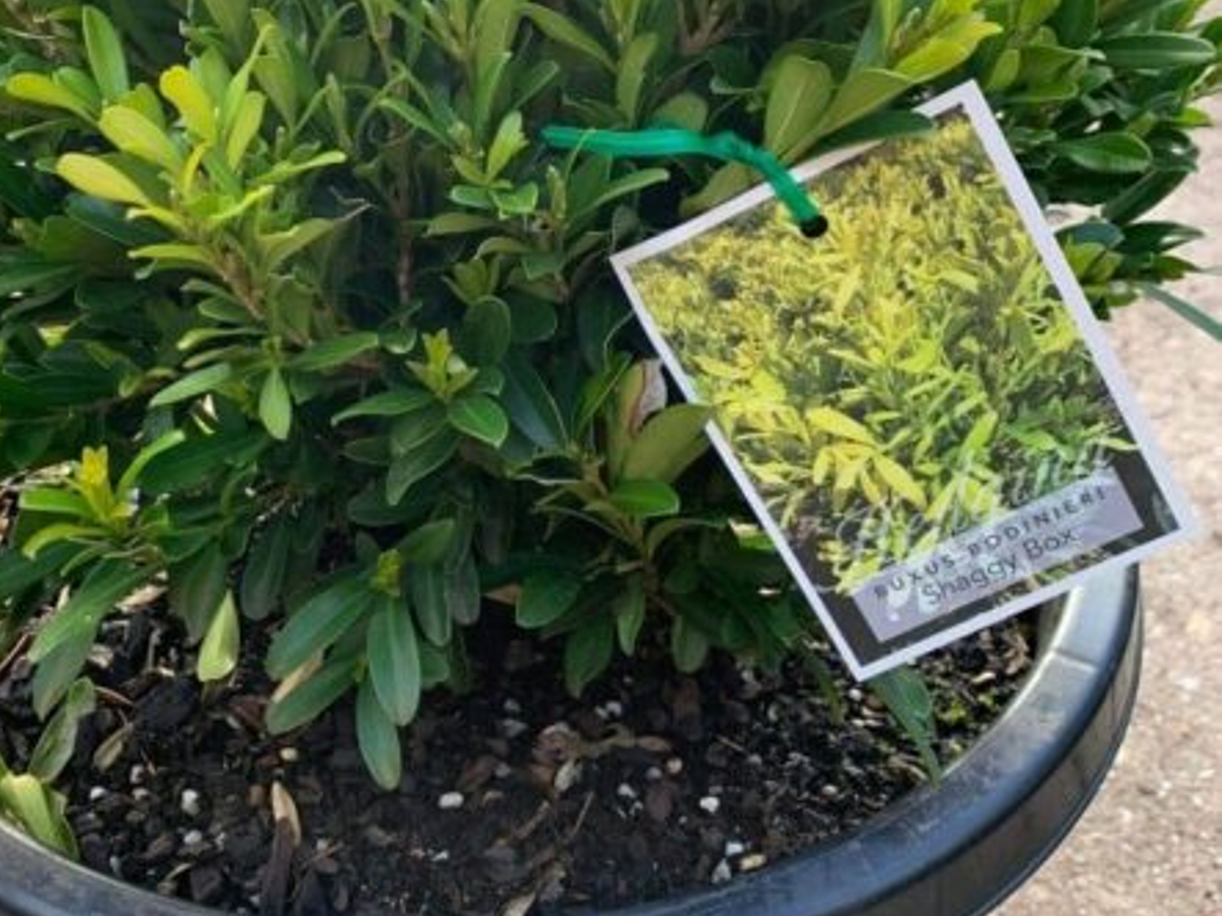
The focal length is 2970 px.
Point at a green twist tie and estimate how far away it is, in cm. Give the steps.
Location: (696, 147)
Opposite edges: (544, 128), (826, 219)
Apparent size = √((826 - 544)² + (219 - 128)²) = 296 px
Real size ≈ 7.1 cm
Depth = focal length × real size / apparent size = 2970 × 7.1 / 296 = 71.2 cm
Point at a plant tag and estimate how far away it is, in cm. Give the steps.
Location: (911, 390)
Opposite edges: (768, 191), (1055, 589)
Apparent size = √((1055 - 768)² + (589 - 191)²) = 491 px
Real size ≈ 12.3 cm
Depth = focal length × real size / apparent size = 2970 × 12.3 / 491 = 74.4 cm
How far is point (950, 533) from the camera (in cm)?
76.0
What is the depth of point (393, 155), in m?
0.732
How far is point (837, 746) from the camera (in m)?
0.855
